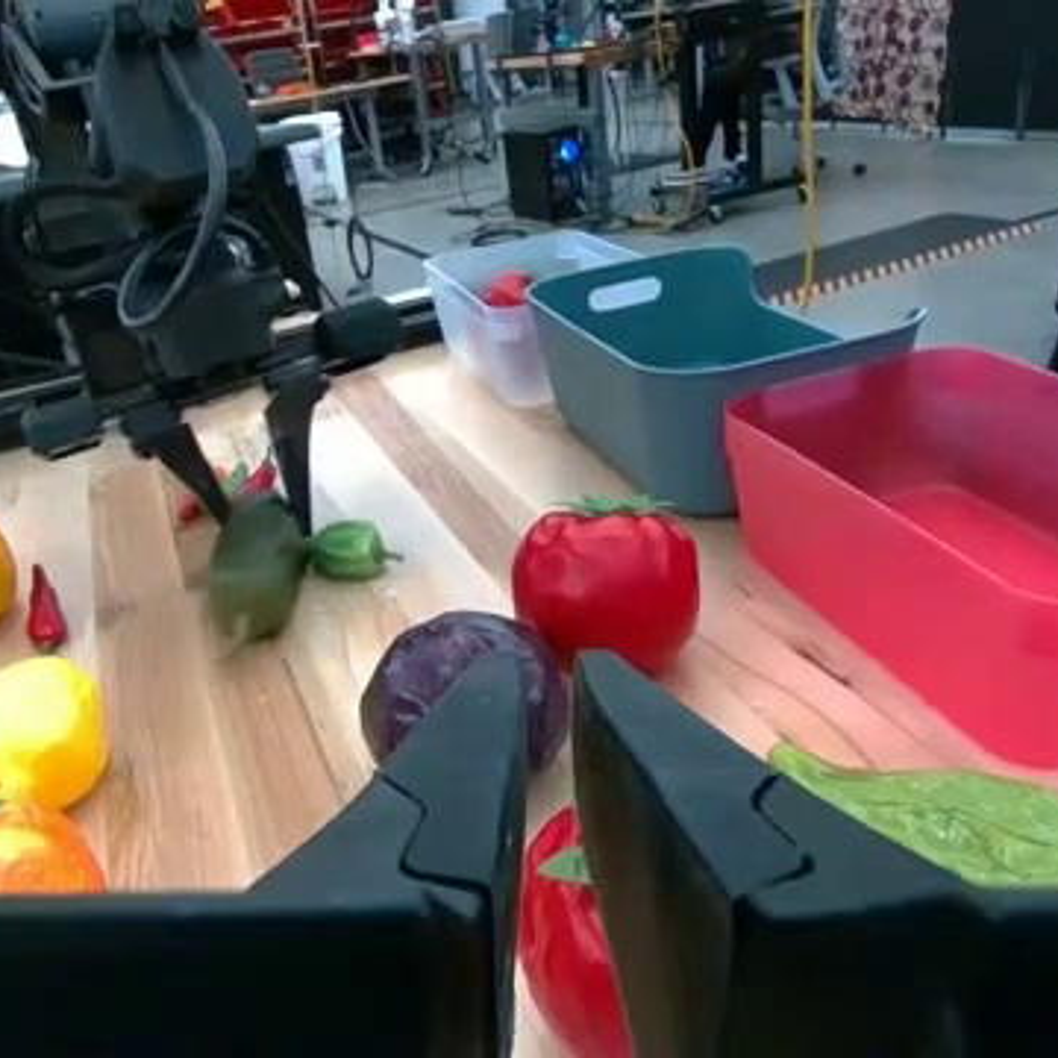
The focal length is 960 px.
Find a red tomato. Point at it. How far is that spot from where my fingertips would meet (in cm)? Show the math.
Where the fingertips would meet: pixel (551, 697), depth ~ 10.9 cm
Red tomato: pixel (603, 574), depth ~ 32.4 cm
Ahead = object depth - fingertip depth = 32.4 - 10.9 = 21.5 cm
Right of the fingertips ~ 3.8 cm
Down from the fingertips ~ -0.5 cm
Distance = sqrt(ahead**2 + right**2 + down**2) = sqrt(21.5**2 + 3.8**2 + (-0.5)**2) = 21.8 cm
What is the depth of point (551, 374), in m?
0.553
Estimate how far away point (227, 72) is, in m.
0.385
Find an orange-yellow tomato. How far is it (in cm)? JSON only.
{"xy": [27, 850], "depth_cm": 24.3}
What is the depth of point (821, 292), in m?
3.377
